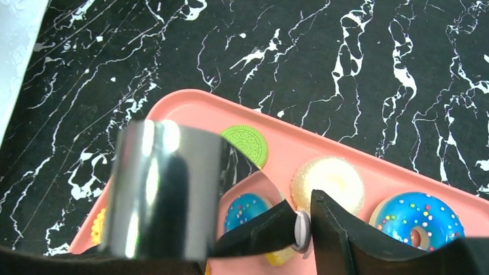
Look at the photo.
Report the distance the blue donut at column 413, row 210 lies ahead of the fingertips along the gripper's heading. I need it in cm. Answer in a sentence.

The gripper's remaining advance to be level with the blue donut at column 413, row 210 is 2.0 centimeters.

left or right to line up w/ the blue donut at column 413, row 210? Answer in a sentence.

With the gripper as reference, the blue donut at column 413, row 210 sits to the right.

